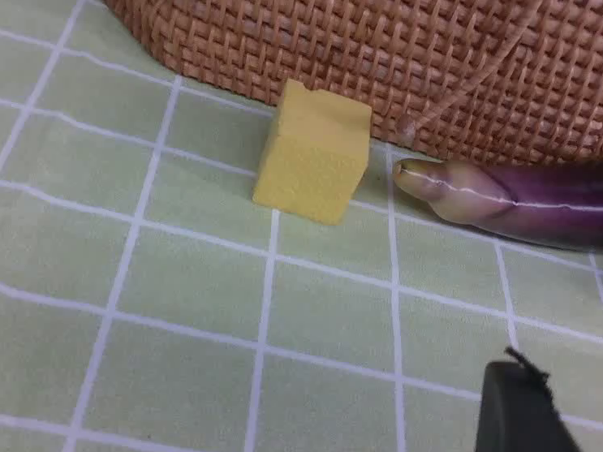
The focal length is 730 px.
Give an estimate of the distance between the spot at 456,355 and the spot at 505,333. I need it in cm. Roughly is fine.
3 centimetres
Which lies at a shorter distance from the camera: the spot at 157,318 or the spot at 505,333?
the spot at 157,318
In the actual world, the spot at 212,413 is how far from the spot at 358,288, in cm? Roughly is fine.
8 centimetres
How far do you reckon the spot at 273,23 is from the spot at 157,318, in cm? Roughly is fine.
12 centimetres
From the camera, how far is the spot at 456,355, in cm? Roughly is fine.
26 centimetres
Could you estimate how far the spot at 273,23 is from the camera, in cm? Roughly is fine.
28 centimetres
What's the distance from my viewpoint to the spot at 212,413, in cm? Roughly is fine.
21 centimetres
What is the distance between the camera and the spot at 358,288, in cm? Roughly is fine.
27 centimetres
